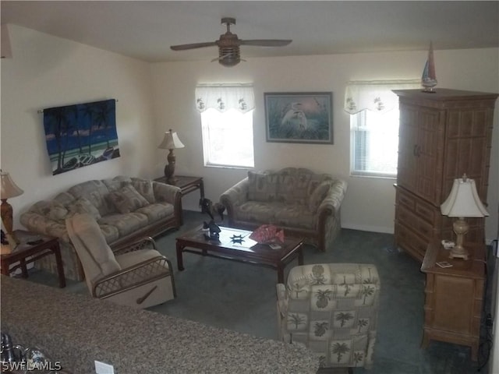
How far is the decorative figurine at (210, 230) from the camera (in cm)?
561.3
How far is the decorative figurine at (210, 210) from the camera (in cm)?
597.7
